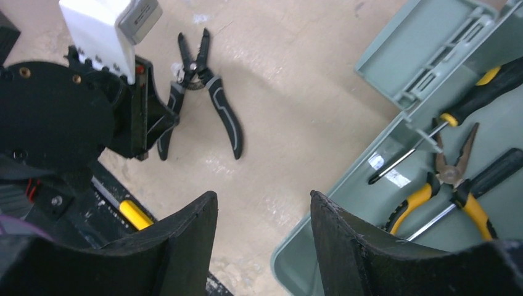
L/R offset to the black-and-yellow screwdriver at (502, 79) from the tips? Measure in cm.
21.8 to the right

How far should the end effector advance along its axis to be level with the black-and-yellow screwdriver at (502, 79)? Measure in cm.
13.1

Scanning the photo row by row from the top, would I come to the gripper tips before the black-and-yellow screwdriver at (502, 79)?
no

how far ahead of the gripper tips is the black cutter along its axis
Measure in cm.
22.8

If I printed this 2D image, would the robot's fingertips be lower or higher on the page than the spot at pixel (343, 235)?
higher

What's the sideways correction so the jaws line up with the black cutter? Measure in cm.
8.8 to the left

